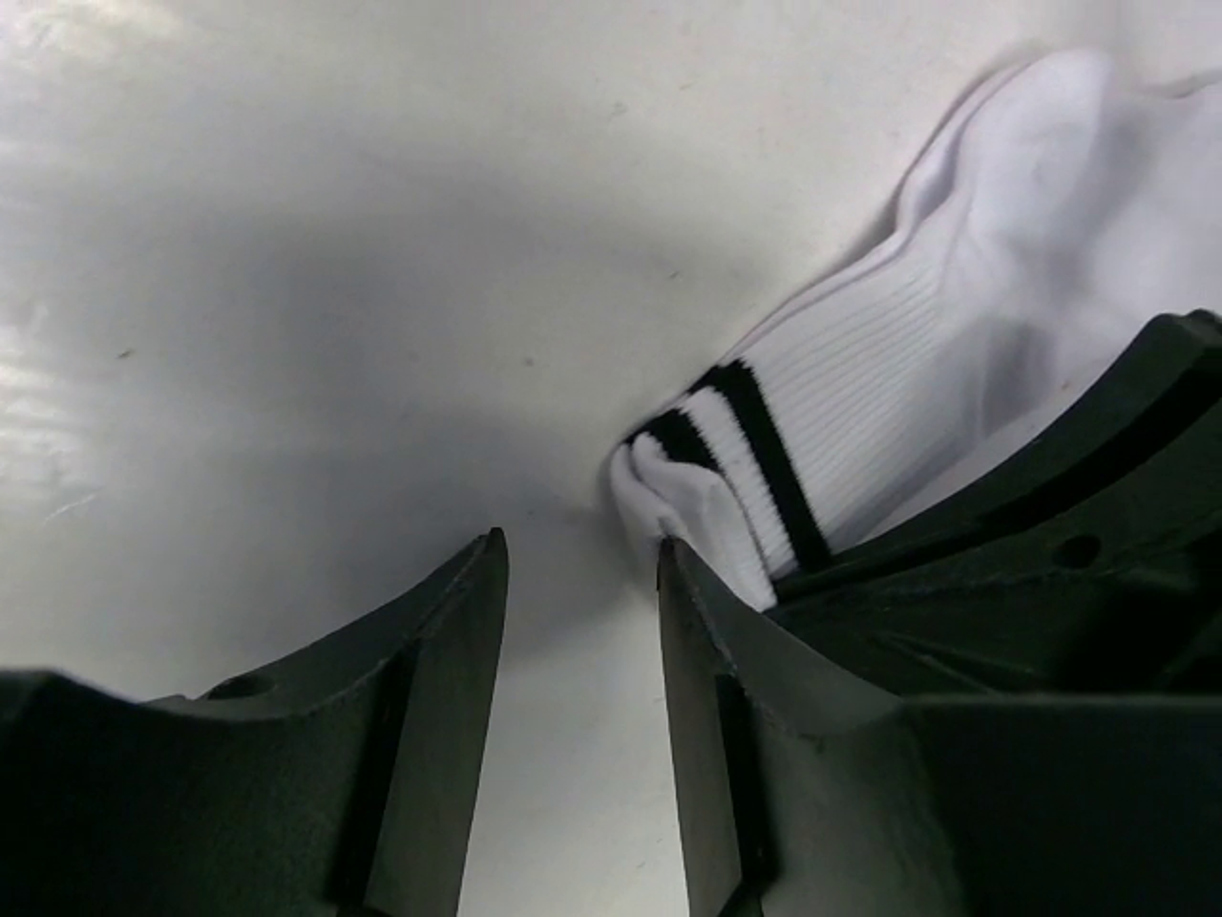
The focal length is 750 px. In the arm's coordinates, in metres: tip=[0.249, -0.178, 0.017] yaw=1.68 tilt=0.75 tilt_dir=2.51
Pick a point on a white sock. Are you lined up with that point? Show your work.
White sock: pixel (1058, 214)
Spot straight below the gripper: (552, 531)
Error right in the picture: about 0.153 m
Error up in the picture: about 0.064 m
Picture right, in the arm's axes = (cos(yaw), sin(yaw)) = (cos(1.68), sin(1.68)) = (-0.109, 0.994)
Picture up, in the arm's axes = (-sin(yaw), cos(yaw)) = (-0.994, -0.109)
Move = error right * picture right + error up * picture up = 0.153 * (-0.109, 0.994) + 0.064 * (-0.994, -0.109) = (-0.080, 0.145) m
New position = tip + move = (0.249, -0.178) + (-0.080, 0.145) = (0.169, -0.033) m
Length of the move = sqrt((-0.080)^2 + 0.145^2) = 0.166 m
Lined up (within 0.02 m)? 0.166 >= 0.02, so no
